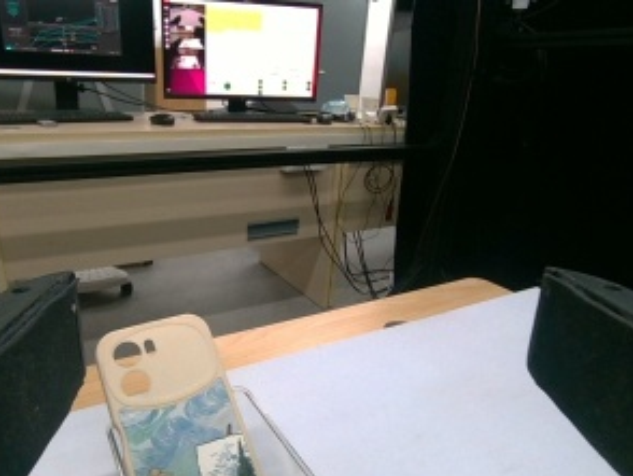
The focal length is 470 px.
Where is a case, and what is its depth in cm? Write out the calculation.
Position in the image: (181, 423)
Endpoints: (110, 443), (238, 408)
Span in the image = √((238 − 110)² + (443 − 408)²) = 133 px
Real span ≈ 8.5 cm
Depth = focal length × real span ÷ span in the image = 470 × 8.5 ÷ 133 = 30.0 cm
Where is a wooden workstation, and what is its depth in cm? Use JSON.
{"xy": [156, 205], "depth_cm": 149.3}
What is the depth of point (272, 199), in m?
1.674
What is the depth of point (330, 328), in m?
0.608
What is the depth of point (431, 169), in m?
1.539
